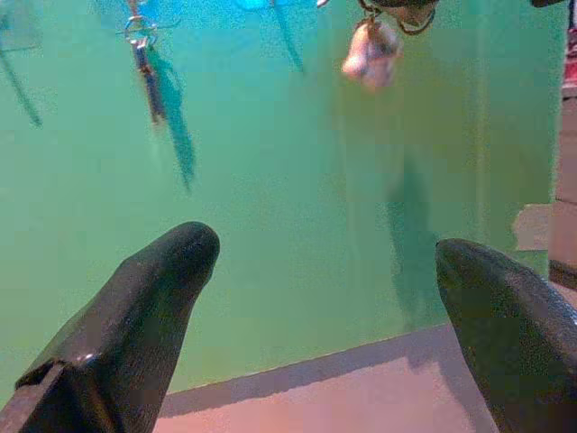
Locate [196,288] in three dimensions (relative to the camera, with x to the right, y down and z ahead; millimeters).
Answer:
(-24, 19, 94)

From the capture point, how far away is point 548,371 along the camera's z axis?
0.199 feet

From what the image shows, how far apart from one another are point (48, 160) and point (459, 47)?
0.996 feet

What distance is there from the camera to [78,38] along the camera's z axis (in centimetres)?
22.9

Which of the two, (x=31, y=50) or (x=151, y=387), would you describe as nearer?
(x=151, y=387)

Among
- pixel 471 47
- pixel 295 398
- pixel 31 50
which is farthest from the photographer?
pixel 295 398

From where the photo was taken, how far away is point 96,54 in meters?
0.233

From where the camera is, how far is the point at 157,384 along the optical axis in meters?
0.073

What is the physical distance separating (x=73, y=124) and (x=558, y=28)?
1.207 ft

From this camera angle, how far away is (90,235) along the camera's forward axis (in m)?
0.262

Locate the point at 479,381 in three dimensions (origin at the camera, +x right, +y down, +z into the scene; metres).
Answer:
(0.042, 0.037, 0.082)

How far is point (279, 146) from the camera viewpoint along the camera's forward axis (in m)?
0.273

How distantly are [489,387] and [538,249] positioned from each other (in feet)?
1.071

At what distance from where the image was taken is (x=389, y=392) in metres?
0.368

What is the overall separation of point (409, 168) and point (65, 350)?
0.913 ft

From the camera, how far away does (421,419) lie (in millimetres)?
389

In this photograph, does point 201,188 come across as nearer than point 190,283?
No

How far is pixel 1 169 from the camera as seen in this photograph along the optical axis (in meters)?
0.239

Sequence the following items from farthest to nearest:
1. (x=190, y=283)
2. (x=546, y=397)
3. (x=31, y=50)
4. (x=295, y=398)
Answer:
(x=295, y=398)
(x=31, y=50)
(x=190, y=283)
(x=546, y=397)

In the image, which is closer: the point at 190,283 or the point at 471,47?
the point at 190,283

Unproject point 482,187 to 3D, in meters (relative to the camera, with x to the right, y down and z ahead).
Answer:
(0.163, -0.024, 0.313)

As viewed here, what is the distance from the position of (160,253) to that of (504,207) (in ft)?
1.069

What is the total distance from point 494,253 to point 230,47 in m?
0.223
